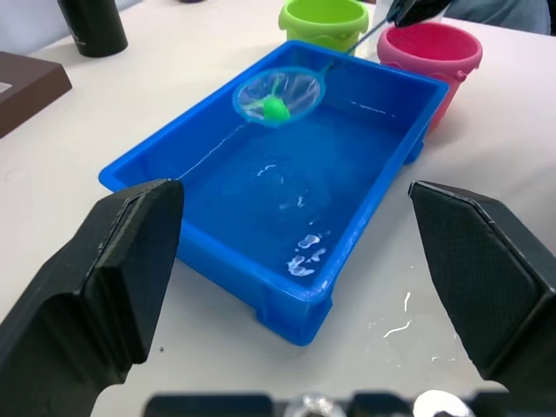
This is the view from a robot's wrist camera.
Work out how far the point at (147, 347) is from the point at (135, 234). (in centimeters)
2.5 cm.
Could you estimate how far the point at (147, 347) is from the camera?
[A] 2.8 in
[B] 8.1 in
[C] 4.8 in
[A]
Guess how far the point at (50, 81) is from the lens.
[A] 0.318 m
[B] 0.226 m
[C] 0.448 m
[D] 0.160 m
[C]
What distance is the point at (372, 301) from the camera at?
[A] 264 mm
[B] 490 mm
[A]
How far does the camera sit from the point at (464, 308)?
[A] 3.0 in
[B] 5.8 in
[A]
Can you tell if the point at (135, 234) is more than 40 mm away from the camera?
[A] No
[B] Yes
[B]
